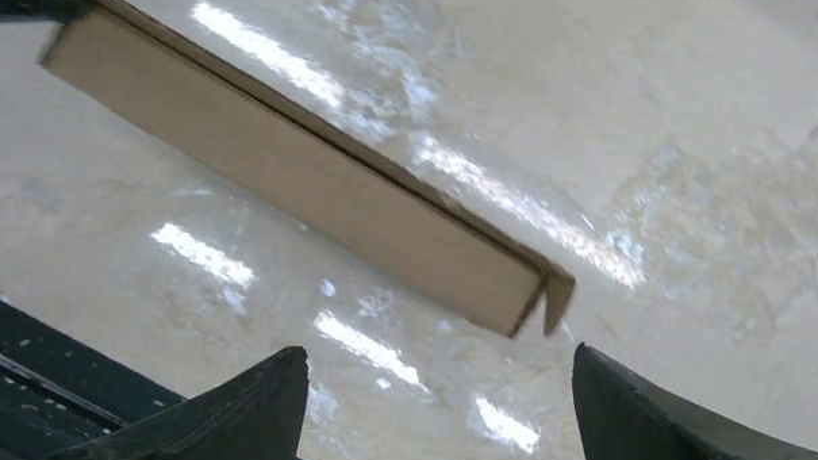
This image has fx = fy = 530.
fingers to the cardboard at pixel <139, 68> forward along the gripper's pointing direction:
3.9 inches
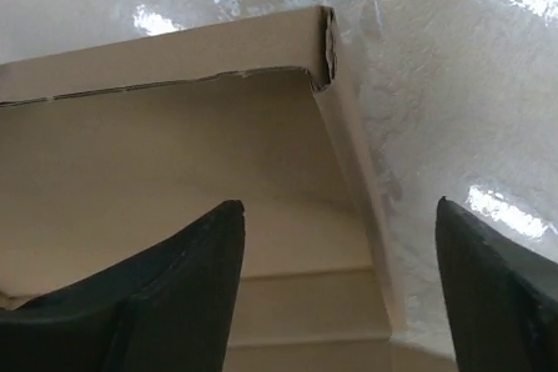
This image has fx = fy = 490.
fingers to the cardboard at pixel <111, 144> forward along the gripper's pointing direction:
0.8 inches
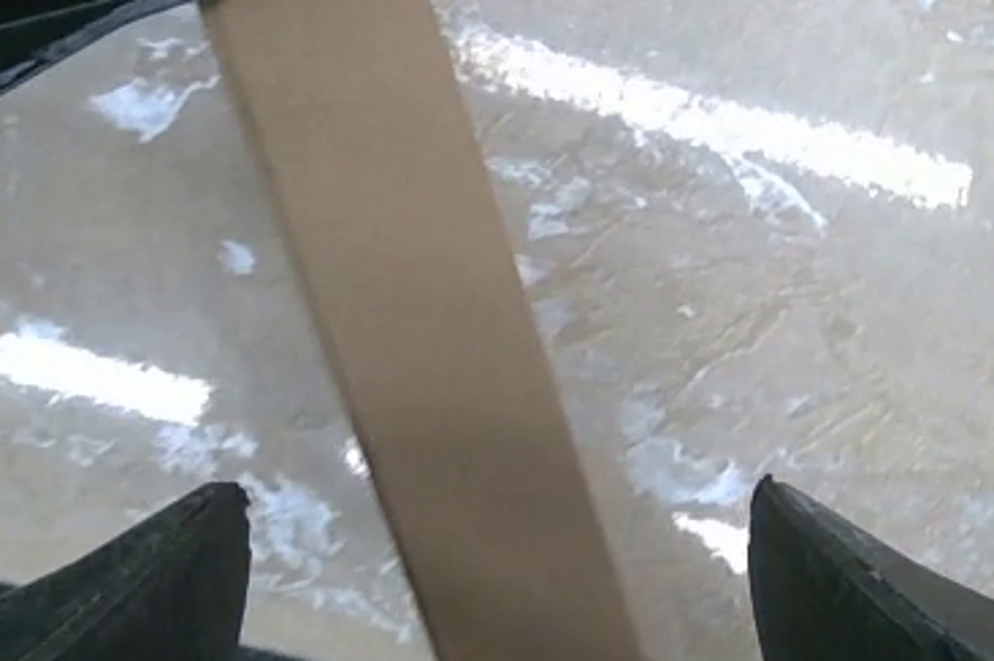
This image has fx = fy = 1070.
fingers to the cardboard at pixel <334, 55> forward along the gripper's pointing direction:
2.1 inches
